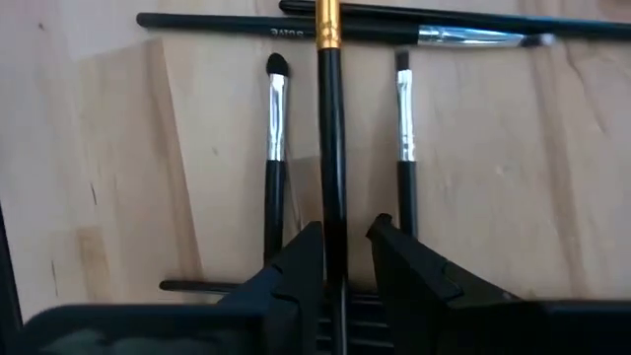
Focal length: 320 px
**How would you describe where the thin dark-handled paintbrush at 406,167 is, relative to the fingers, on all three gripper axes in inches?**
0.7 in to the right, 0.9 in up and 0.1 in forward to get there.

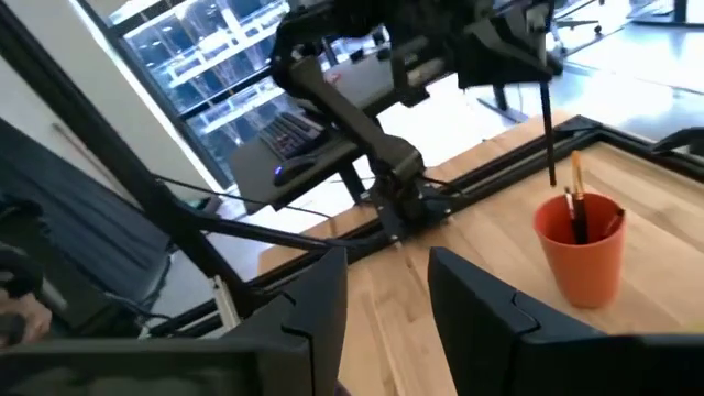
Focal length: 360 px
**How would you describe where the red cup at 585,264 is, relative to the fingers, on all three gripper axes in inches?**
8.9 in to the right, 5.5 in down and 8.9 in forward to get there.

